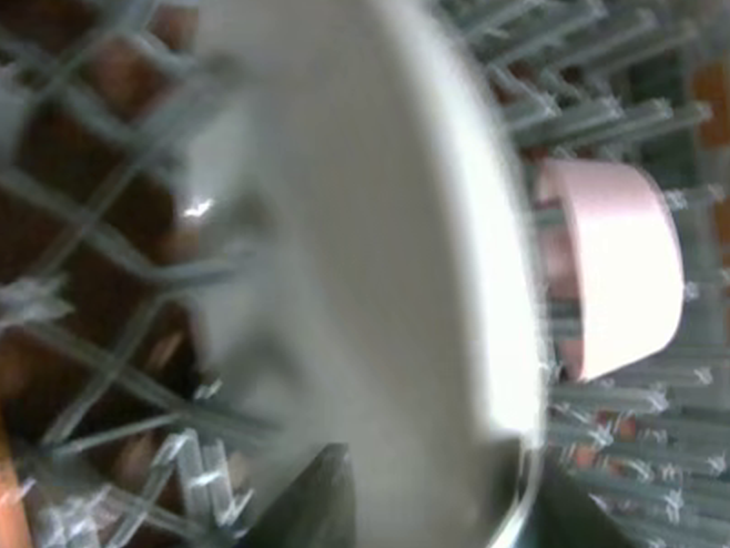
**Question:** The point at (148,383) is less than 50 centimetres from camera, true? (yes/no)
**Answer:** Yes

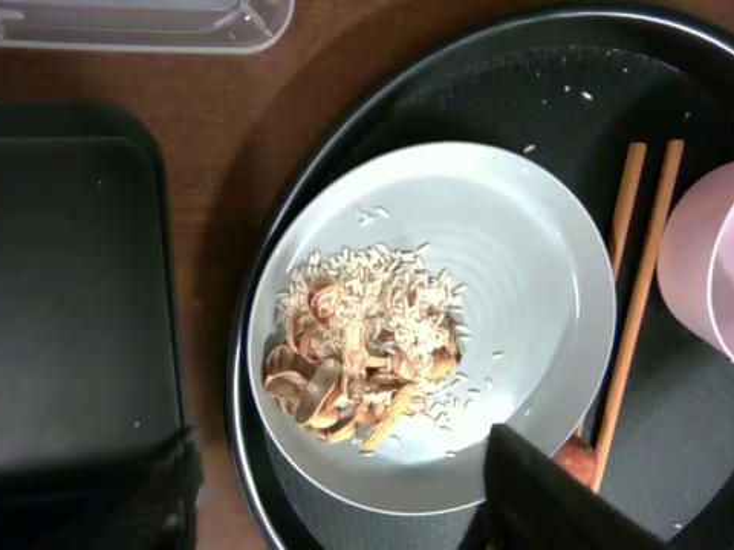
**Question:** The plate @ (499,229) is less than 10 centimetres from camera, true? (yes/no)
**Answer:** No

